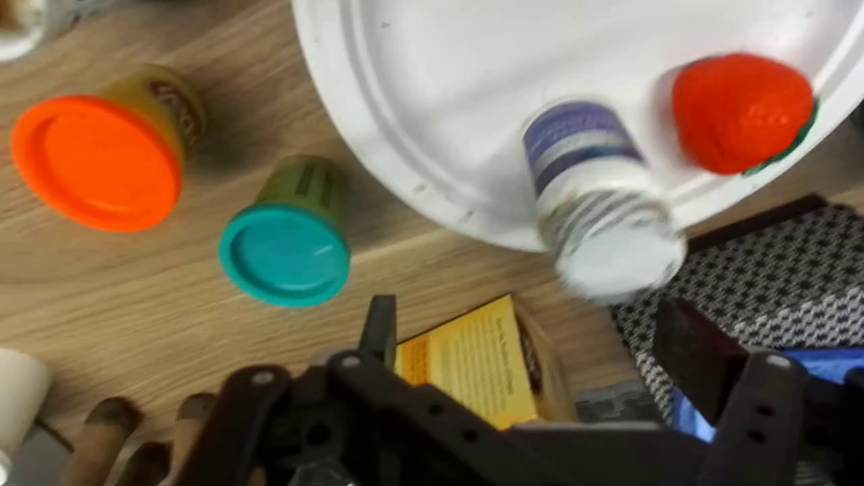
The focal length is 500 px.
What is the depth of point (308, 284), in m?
0.20
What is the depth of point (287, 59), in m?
0.20
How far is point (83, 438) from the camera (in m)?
0.33
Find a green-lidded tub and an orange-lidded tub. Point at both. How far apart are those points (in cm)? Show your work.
Green-lidded tub: pixel (286, 249), depth ≈ 19.5 cm
Orange-lidded tub: pixel (102, 163), depth ≈ 17.2 cm
Offset in the image plane ≈ 6.5 cm
Depth offset = 19.5 − 17.2 = 2.3 cm
Total distance = √(offset in the image plane² + depth offset²) = √(6.5² + 2.3²) = 6.9 cm
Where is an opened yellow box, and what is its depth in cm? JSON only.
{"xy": [472, 364], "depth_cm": 26.3}
